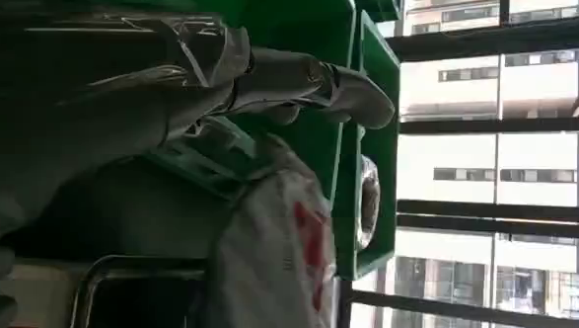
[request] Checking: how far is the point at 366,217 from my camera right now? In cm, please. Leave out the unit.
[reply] 57.7
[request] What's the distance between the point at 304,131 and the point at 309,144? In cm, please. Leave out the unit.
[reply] 1.5
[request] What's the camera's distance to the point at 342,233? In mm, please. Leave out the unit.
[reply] 490
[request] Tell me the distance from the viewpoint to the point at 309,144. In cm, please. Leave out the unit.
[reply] 43.7
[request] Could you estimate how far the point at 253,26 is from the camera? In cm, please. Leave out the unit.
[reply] 48.9
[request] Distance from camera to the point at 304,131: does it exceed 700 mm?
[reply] no
